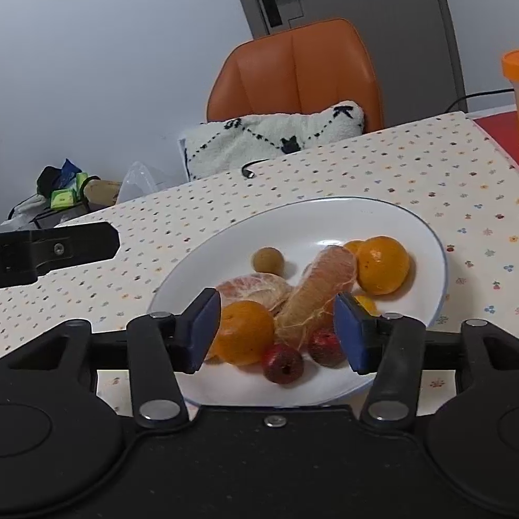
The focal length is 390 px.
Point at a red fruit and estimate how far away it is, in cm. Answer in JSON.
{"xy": [283, 365], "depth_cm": 20.7}
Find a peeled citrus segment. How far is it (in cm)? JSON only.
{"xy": [332, 273], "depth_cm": 23.8}
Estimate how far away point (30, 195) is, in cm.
202.7
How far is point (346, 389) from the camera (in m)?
0.18
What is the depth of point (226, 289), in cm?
28.3
